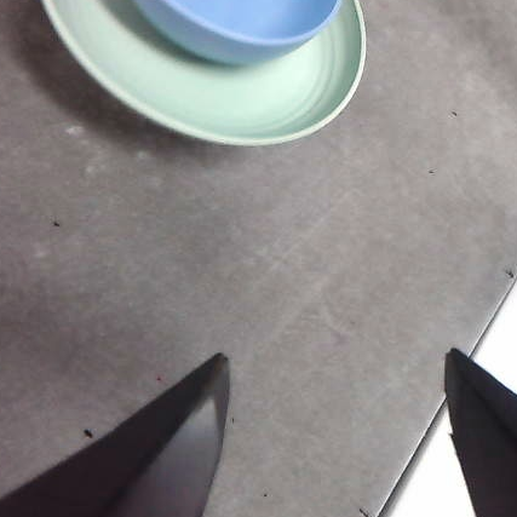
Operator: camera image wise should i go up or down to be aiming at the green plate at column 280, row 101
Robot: up
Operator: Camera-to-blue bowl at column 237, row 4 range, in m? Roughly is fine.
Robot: 0.40
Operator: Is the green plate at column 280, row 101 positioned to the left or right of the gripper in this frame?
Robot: left
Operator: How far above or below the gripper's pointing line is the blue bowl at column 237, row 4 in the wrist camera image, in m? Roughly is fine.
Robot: up: 0.09
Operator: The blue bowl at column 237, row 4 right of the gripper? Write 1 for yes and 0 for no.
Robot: 0
